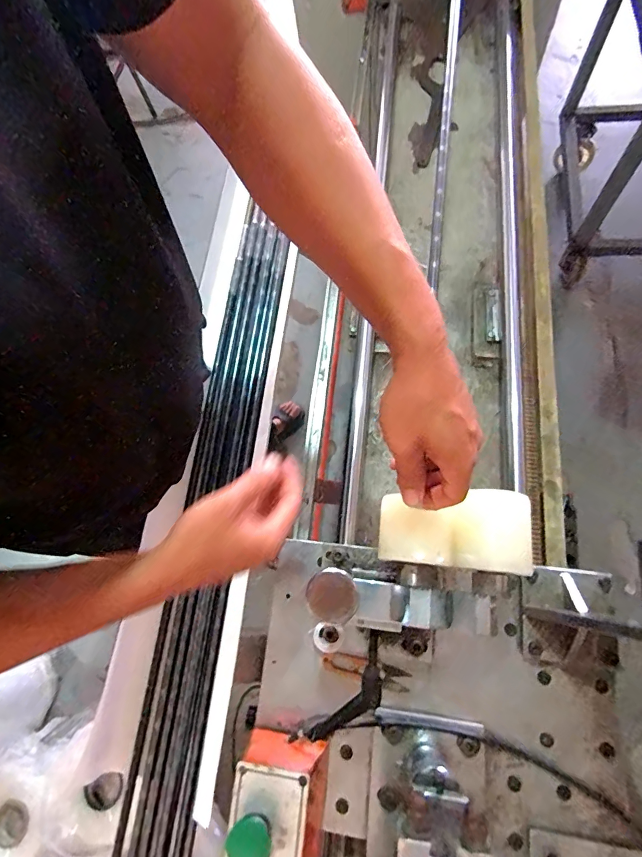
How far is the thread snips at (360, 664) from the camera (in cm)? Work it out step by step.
Edges: (320, 658), (408, 687)
True size ≈ 10.9 cm
Size in pixels = sqrt((408 - 320)^2 + (687 - 658)^2) = 93 px
Focal length ≈ 420 px
Distance = focal length * true size / size in pixels = 420 * 10.9 / 93 = 49.2 cm
